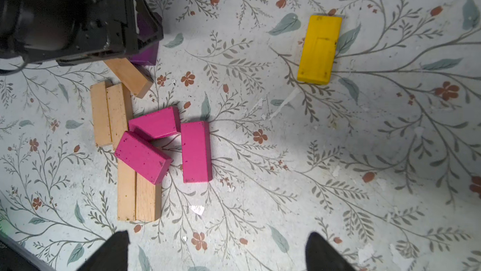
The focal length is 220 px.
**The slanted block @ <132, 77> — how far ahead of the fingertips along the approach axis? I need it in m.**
0.202m.

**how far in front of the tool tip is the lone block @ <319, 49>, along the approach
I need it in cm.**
15.7cm.

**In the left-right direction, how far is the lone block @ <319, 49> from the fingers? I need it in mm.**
Right 96mm.

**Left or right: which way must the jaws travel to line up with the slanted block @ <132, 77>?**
Left.

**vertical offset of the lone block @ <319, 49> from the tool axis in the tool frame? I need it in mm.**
Up 46mm.

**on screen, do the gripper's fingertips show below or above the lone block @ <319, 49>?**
Below.

